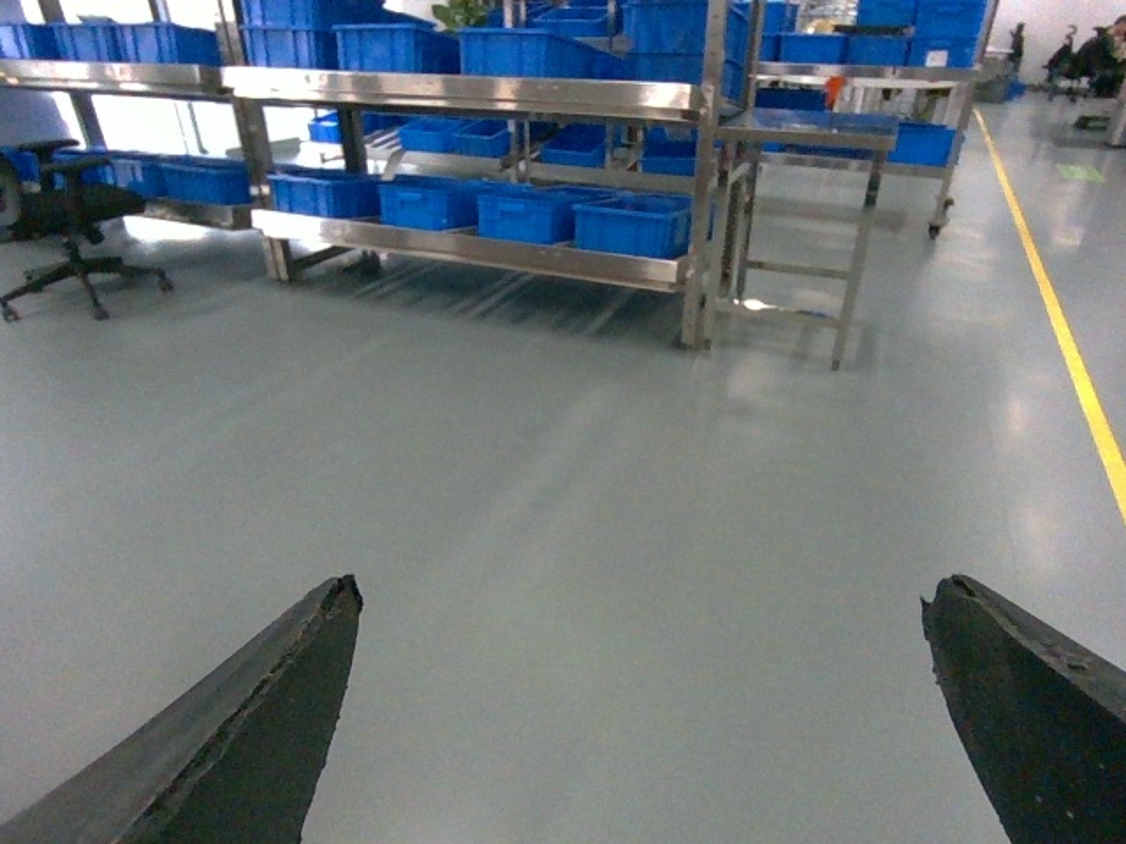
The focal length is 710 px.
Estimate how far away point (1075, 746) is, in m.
0.074
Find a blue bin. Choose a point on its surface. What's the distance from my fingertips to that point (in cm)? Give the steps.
Where the fingertips would meet: pixel (637, 598), depth ≈ 10.1 cm
Blue bin: pixel (646, 227), depth ≈ 235.3 cm
Forward = object depth - fingertip depth = 235.3 - 10.1 = 225.2 cm
Right of the fingertips ≈ 23.1 cm
Down from the fingertips ≈ -72.4 cm
Straight-line distance = √(forward² + right² + down²) = √(225.2² + 23.1² + (-72.4)²) = 237.7 cm
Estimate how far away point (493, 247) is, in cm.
259.2
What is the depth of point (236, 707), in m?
0.072
